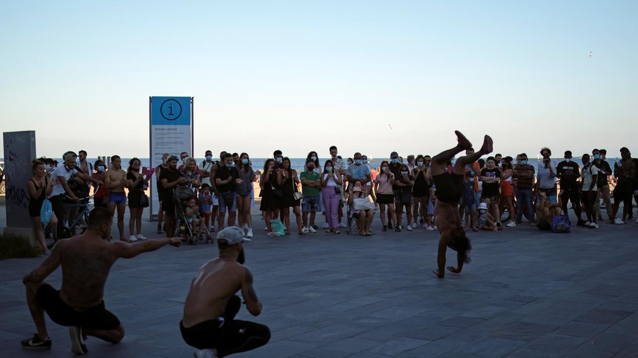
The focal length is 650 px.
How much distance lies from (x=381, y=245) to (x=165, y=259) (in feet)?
13.1

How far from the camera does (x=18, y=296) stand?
24.6 ft

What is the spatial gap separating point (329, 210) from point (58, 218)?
5744 mm

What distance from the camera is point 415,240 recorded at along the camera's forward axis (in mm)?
12883

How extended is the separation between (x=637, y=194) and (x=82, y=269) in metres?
14.1

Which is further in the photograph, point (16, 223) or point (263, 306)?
point (16, 223)

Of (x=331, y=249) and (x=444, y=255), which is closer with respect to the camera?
(x=444, y=255)

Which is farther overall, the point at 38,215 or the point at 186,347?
the point at 38,215

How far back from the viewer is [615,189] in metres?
15.8

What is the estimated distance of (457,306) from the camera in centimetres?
688

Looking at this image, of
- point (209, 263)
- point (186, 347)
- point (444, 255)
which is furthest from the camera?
point (444, 255)

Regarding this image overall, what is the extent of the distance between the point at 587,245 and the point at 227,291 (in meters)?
9.24

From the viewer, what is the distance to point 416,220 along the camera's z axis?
15828 millimetres

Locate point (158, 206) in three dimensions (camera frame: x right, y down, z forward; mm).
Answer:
(-4206, 717, 17047)

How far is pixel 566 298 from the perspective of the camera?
7.23 meters

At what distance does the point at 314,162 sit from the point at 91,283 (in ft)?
32.4

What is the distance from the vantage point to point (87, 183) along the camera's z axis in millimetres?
13773

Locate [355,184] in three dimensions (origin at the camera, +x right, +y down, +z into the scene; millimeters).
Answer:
(808, 118, 14281)

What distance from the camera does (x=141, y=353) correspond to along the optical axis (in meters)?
5.24

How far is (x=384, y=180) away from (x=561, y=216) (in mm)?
3925

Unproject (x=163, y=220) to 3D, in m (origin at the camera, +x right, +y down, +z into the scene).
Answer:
(-3.86, 1.03, 16.16)

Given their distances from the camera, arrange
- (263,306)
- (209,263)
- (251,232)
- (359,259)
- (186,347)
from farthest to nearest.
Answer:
(251,232) > (359,259) > (263,306) > (186,347) > (209,263)

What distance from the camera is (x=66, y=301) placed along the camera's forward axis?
518 cm
